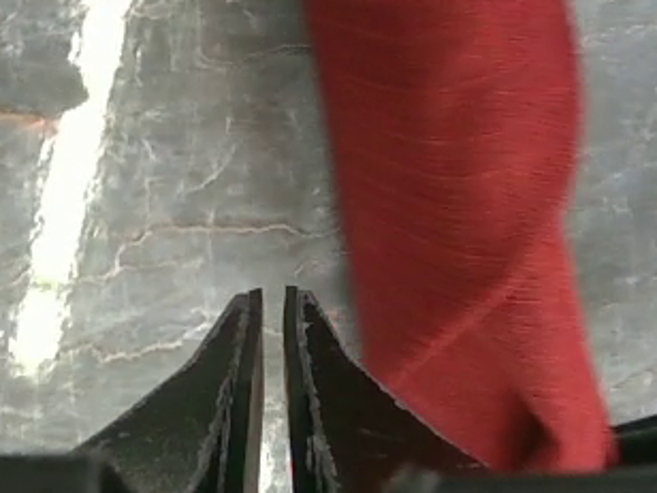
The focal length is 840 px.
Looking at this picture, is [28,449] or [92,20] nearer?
[92,20]

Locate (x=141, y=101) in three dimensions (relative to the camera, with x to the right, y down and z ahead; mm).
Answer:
(-45, -35, 198)

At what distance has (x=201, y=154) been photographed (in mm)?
212

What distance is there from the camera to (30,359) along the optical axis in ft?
0.697

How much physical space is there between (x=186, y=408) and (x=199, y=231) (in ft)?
0.427

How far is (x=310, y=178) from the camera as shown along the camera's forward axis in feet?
0.762

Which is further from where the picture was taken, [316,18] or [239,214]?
[239,214]

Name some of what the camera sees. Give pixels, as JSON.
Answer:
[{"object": "napkin", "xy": [449, 120]}]

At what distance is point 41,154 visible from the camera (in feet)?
0.626

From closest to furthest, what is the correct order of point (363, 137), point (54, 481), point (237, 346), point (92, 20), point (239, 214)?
point (54, 481), point (237, 346), point (92, 20), point (363, 137), point (239, 214)

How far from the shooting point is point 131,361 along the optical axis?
229 mm

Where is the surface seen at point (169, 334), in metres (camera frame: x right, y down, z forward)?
(-0.044, 0.024, 0.231)

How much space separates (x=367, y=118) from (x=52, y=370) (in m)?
0.105

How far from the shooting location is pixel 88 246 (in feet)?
0.680

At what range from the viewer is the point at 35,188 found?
0.635 ft

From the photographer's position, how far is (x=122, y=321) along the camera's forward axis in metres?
0.222

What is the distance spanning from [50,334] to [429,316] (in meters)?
0.097
